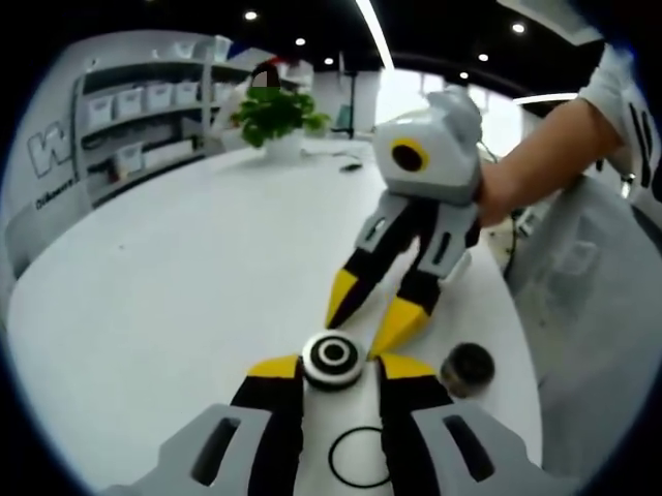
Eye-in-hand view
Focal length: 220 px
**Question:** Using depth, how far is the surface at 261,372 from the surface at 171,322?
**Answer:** Around 13.7 cm, point to point.

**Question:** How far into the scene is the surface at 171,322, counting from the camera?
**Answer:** Roughly 15.3 cm from the viewpoint.

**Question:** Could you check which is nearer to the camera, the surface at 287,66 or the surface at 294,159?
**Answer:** Looks like the surface at 294,159.

